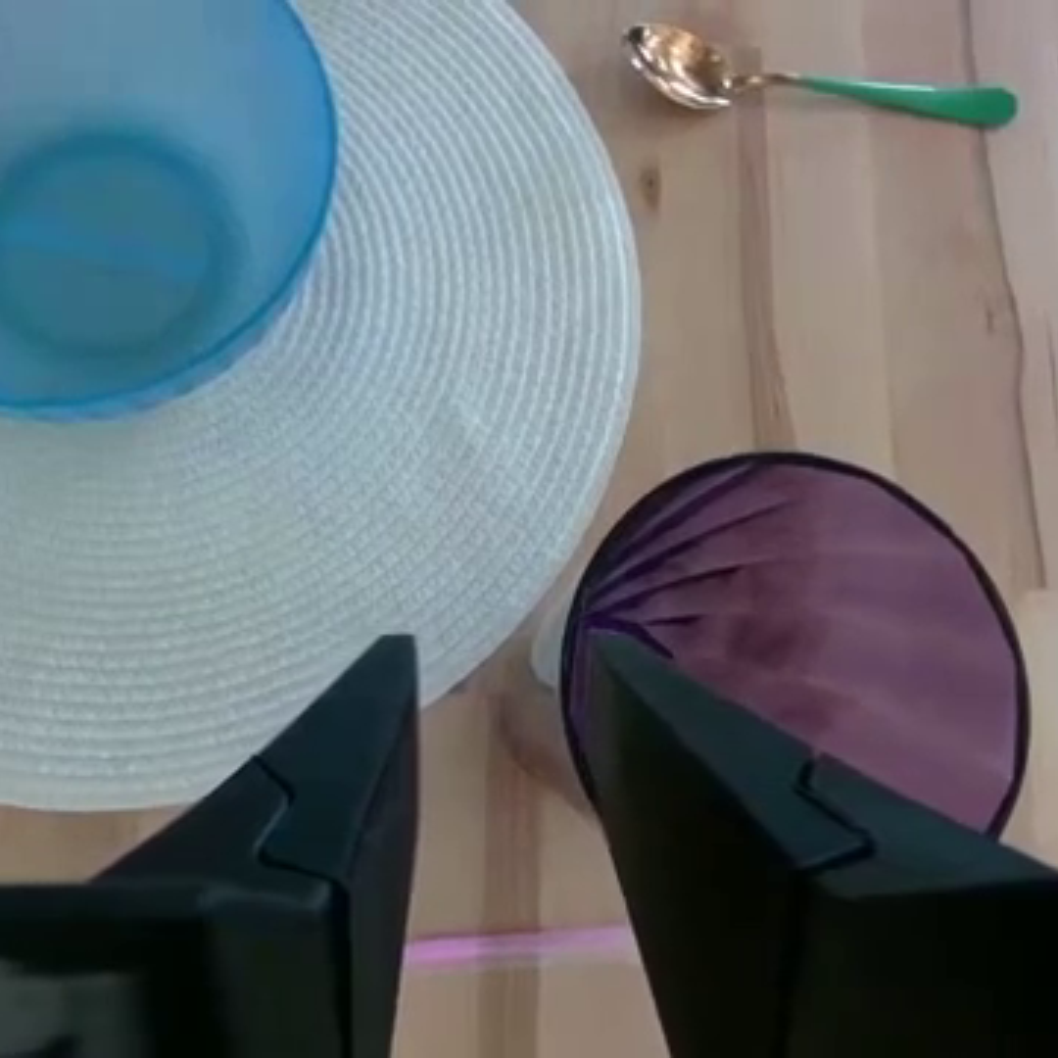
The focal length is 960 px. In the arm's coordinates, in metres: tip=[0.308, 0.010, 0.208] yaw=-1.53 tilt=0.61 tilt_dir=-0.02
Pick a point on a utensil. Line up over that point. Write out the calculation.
Utensil: at (689, 72)
Going straight down, the gripper lands at: (438, 739)
Error right in the picture: about 0.097 m
Error up in the picture: about 0.252 m
Picture right, in the arm's axes = (cos(yaw), sin(yaw)) = (cos(-1.53), sin(-1.53)) = (0.041, -0.999)
Picture up, in the arm's axes = (-sin(yaw), cos(yaw)) = (0.999, 0.041)
Move = error right * picture right + error up * picture up = 0.097 * (0.041, -0.999) + 0.252 * (0.999, 0.041) = (0.256, -0.087) m
Goal = tip + move = (0.308, 0.010) + (0.256, -0.087) = (0.564, -0.077) m
Length of the move = sqrt(0.256^2 + (-0.087)^2) = 0.270 m
Lined up before moving (within 0.02 m)? 0.270 >= 0.02, so no
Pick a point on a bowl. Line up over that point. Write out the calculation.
Bowl: at (42, 163)
Going straight down, the gripper lands at: (438, 739)
Error right in the picture: about -0.145 m
Error up in the picture: about 0.204 m
Picture right, in the arm's axes = (cos(yaw), sin(yaw)) = (cos(-1.53), sin(-1.53)) = (0.041, -0.999)
Picture up, in the arm's axes = (-sin(yaw), cos(yaw)) = (0.999, 0.041)
Move = error right * picture right + error up * picture up = -0.145 * (0.041, -0.999) + 0.204 * (0.999, 0.041) = (0.198, 0.153) m
Goal = tip + move = (0.308, 0.010) + (0.198, 0.153) = (0.506, 0.163) m
Length of the move = sqrt(0.198^2 + 0.153^2) = 0.250 m
Lined up before moving (within 0.02 m)? 0.250 >= 0.02, so no
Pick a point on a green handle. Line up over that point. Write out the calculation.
Green handle: at (983, 107)
Going straight down, the gripper lands at: (438, 739)
Error right in the picture: about 0.226 m
Error up in the picture: about 0.253 m
Picture right, in the arm's axes = (cos(yaw), sin(yaw)) = (cos(-1.53), sin(-1.53)) = (0.041, -0.999)
Picture up, in the arm's axes = (-sin(yaw), cos(yaw)) = (0.999, 0.041)
Move = error right * picture right + error up * picture up = 0.226 * (0.041, -0.999) + 0.253 * (0.999, 0.041) = (0.262, -0.215) m
Goal = tip + move = (0.308, 0.010) + (0.262, -0.215) = (0.570, -0.205) m
Length of the move = sqrt(0.262^2 + (-0.215)^2) = 0.339 m
Lined up before moving (within 0.02 m)? 0.339 >= 0.02, so no
